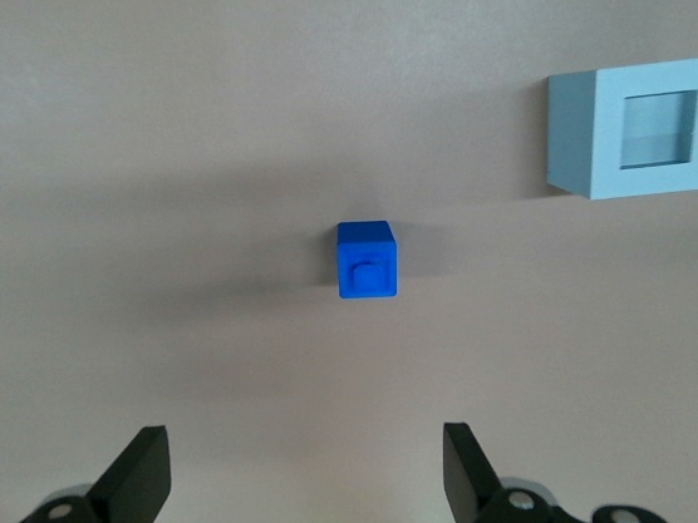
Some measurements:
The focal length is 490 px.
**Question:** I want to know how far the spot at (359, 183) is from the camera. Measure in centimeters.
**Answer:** 42.4

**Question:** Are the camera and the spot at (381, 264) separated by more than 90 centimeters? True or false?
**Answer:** false

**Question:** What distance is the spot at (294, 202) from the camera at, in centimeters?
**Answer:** 42.8

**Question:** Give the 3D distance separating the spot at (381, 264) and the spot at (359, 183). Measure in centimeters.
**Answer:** 8.4

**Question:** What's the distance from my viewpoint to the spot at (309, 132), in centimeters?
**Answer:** 41.0

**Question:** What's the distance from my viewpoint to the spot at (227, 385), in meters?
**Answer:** 0.483

